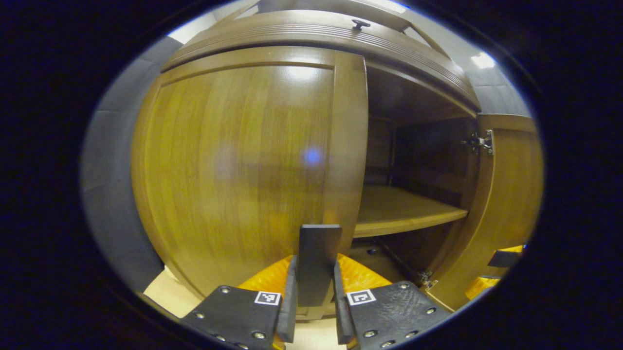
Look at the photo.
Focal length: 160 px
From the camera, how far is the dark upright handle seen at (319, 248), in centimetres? 11.7 cm
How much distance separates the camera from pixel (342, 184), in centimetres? 14.3 cm
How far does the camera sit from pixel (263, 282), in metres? 0.089 m
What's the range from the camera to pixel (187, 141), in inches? 4.9 in
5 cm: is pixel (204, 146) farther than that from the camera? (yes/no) yes
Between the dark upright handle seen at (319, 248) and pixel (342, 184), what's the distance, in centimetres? 6.8 cm
